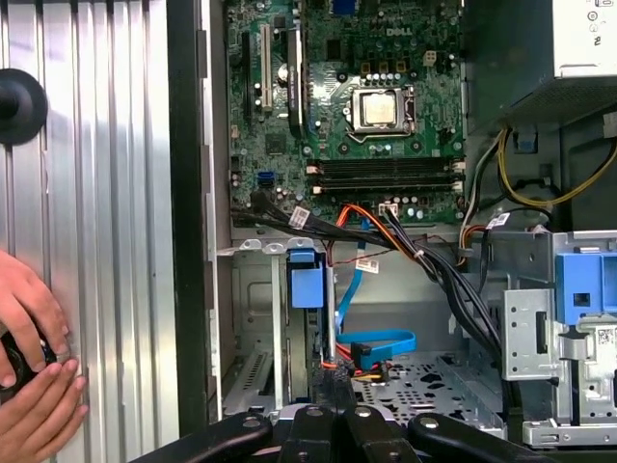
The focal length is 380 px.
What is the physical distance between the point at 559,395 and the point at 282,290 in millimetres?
201

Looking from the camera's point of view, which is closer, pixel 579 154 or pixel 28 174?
pixel 579 154

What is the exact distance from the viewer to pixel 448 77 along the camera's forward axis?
0.397m

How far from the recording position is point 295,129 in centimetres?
34.7

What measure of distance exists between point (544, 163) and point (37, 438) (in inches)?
23.86

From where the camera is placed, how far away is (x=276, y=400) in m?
0.263

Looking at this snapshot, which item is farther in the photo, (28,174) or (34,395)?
(28,174)

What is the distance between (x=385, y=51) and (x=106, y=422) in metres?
0.509

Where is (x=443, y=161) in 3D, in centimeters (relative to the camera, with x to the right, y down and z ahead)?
(14.0, -7.7, 39.1)

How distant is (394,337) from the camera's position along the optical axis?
269 millimetres

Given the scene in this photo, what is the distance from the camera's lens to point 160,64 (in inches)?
16.67

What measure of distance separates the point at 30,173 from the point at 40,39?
0.151m

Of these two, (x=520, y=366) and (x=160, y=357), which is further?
(x=160, y=357)

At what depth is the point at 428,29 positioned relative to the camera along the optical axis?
39.6cm

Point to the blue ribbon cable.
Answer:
[397,345]

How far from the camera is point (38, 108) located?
0.418 metres

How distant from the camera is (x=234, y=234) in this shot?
408 mm

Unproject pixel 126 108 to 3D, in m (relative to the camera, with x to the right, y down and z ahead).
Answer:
(-0.201, -0.143, 0.423)
